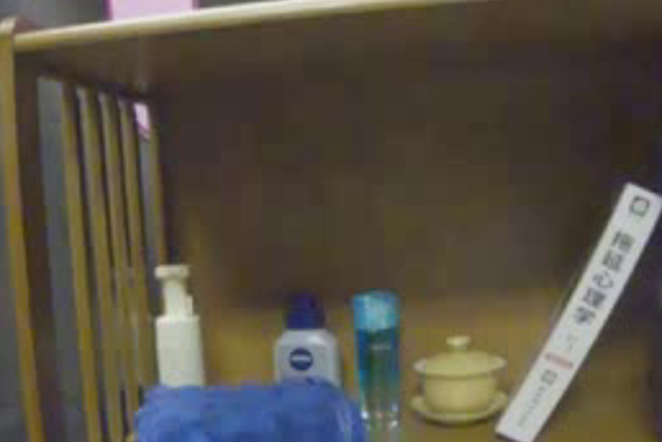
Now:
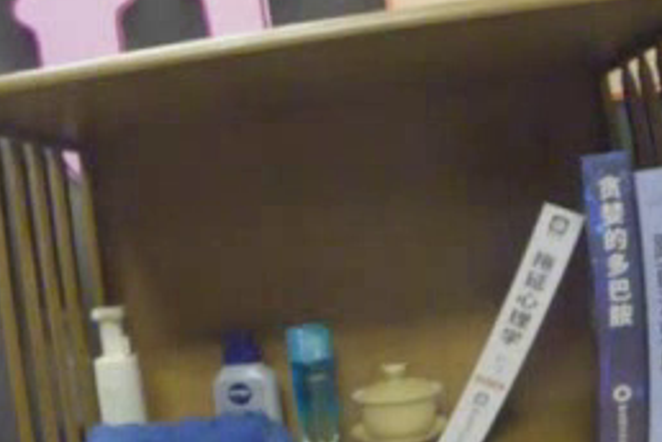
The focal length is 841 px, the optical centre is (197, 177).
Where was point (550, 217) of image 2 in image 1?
[631, 197]
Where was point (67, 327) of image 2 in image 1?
[131, 285]
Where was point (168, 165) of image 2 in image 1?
[239, 124]
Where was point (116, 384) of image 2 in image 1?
[176, 345]
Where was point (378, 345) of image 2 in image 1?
[445, 317]
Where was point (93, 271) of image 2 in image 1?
[157, 228]
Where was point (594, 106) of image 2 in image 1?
out of view
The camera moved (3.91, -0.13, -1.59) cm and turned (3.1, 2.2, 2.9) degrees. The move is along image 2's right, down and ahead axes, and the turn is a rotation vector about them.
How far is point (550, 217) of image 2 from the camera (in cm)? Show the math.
In image 1: (631, 197)
Lens distortion: too large to triangulate
Depth ≈ 63.2 cm
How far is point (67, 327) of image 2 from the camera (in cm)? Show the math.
In image 1: (131, 285)
Lens distortion: too large to triangulate
Depth ≈ 77.3 cm
